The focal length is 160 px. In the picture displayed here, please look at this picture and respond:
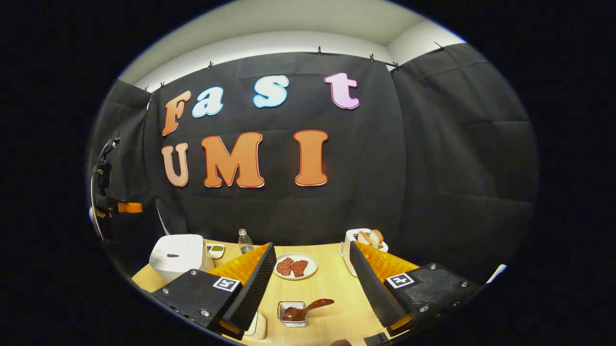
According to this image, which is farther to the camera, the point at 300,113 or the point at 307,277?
the point at 300,113

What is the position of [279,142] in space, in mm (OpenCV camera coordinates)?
(-139, -194, 746)

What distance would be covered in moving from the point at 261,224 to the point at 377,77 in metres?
1.25

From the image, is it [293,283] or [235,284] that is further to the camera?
[293,283]

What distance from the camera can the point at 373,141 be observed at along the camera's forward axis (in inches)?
30.27

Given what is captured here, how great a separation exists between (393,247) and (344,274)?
50.3cm

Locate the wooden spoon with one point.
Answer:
[308, 309]

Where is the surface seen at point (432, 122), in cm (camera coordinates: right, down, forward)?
(64.7, -31.9, 55.3)

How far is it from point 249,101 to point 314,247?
967mm

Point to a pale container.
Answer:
[257, 324]

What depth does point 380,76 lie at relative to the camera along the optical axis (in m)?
0.71

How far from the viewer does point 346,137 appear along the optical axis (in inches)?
30.01

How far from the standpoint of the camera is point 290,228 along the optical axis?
824mm

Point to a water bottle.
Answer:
(245,240)

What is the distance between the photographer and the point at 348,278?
18.41 inches

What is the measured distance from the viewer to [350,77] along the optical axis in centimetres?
70.8

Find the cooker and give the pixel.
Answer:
(177,254)

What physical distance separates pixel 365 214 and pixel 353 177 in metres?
0.27

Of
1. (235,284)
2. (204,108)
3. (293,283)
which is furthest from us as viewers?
(204,108)

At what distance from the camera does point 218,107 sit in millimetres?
691

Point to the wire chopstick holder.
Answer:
(291, 319)

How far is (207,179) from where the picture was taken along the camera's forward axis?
0.74 meters
